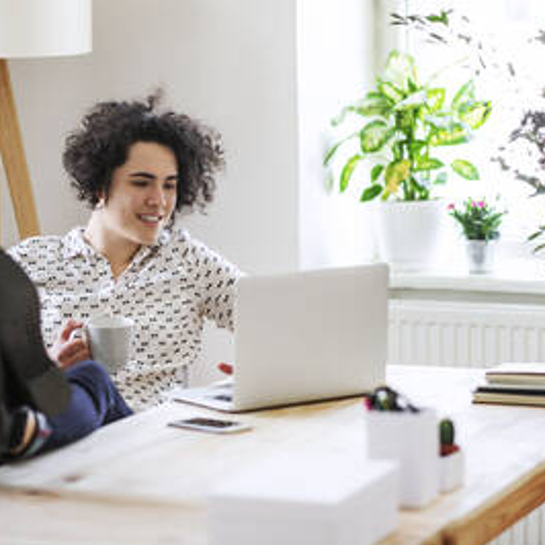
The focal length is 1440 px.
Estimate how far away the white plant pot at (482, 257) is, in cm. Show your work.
Opposite edges: (480, 240), (480, 274)
Real size: about 9.9 cm
Size in pixels = 274 - 240 = 34 px
Distance = focal length * real size / size in pixels = 1440 * 9.9 / 34 = 419.3 cm
